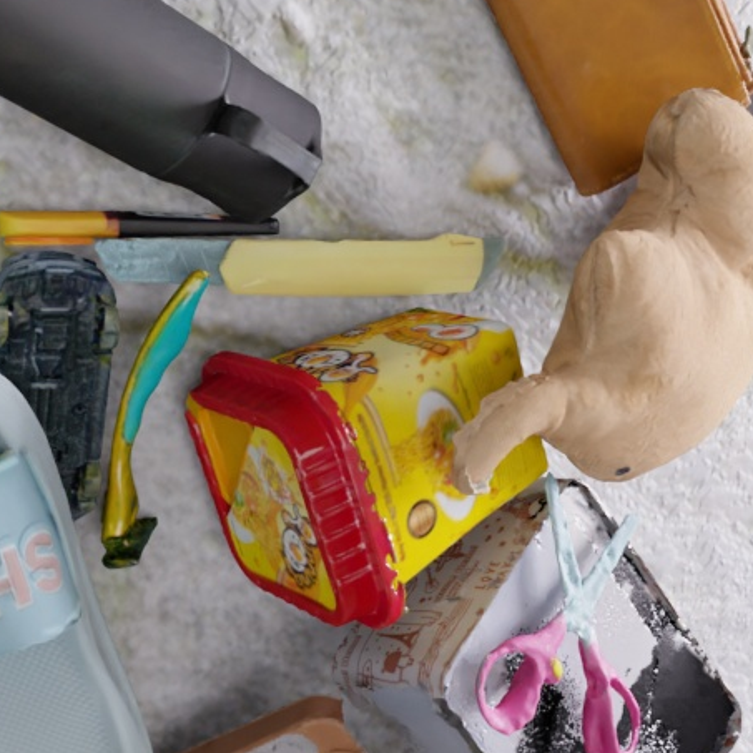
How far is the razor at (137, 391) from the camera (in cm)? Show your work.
Edge pixels: (190, 272), (124, 568)
True size parallel to the image plane ≈ 12.8 cm
Size in the image = sqrt((190 - 124)^2 + (568 - 272)^2) = 303 px
Focal length ≈ 1530 px
Distance from the camera = focal length * true size / size in the image = 1530 * 12.8 / 303 = 64.6 cm
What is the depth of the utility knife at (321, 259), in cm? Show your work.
Edge pixels: (101, 267), (497, 262)
True size parallel to the image plane ≈ 17.4 cm
Size in the image = sqrt((497 - 101)^2 + (267 - 262)^2) = 396 px
Distance from the camera = focal length * true size / size in the image = 1530 * 17.4 / 396 = 67.2 cm
